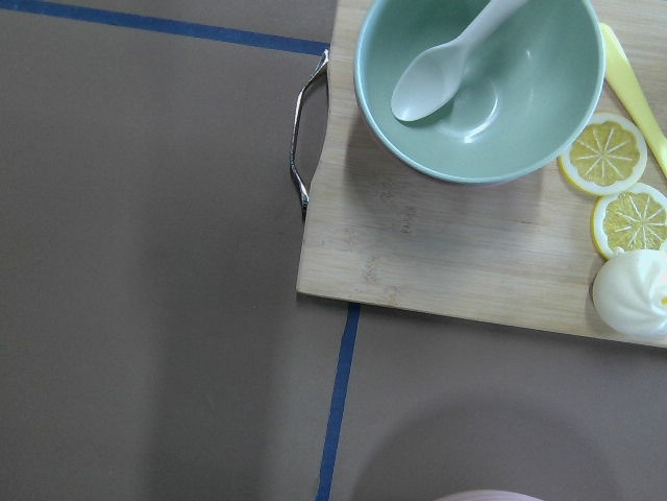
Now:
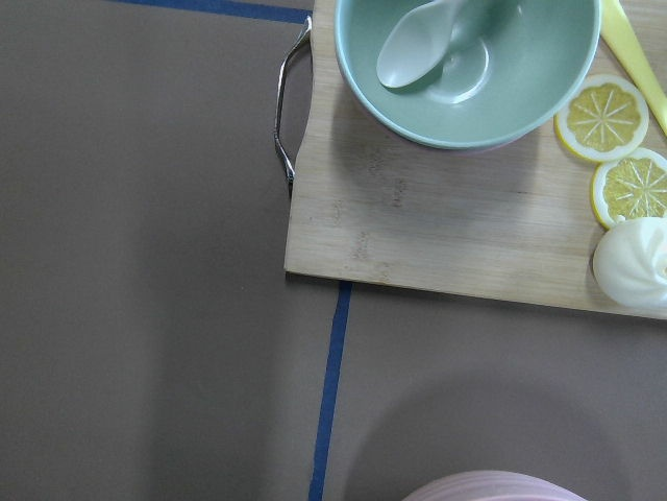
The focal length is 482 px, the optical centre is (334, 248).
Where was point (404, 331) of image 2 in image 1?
[410, 352]
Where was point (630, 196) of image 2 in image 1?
[628, 229]
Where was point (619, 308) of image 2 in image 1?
[617, 335]
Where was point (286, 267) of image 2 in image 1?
[298, 288]
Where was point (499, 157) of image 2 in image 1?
[505, 188]
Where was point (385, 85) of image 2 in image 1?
[398, 118]
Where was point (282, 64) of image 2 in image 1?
[299, 94]
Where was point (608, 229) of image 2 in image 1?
[607, 259]
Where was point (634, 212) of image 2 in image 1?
[632, 244]
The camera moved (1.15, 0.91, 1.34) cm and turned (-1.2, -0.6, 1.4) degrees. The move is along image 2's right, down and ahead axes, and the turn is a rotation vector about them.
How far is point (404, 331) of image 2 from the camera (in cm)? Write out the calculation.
In image 1: (410, 352)
Lens distortion: small
Corrected for the turn = (410, 352) rotated by (1.2, 0.6, -1.4) degrees = (417, 340)
Parallax in x = 417 - 404 = 13 px
Pixels from centre = 417 - 334 = 83 px
Depth = (focal length × move right - pixels from centre × move ahead) / parallax = (482 × 1.15 - 83 × 1.34) / 13 = (554.3 - 111.22) / 13 = 443.08 / 13 = 34.1 cm
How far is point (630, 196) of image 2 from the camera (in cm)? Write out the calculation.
In image 1: (628, 229)
Lens distortion: small
Corrected for the turn = (628, 229) rotated by (1.2, 0.6, -1.4) degrees = (635, 211)
Parallax in y = 211 - 196 = 15 px
Pixels from centre = 211 - 248 = -37 px
Depth = (focal length × move down - pixels from centre × move ahead) / parallax = (482 × 0.91 - (-37) × 1.34) / 15 = (438.62 - (-49.58)) / 15 = 488.2 / 15 = 32.5 cm
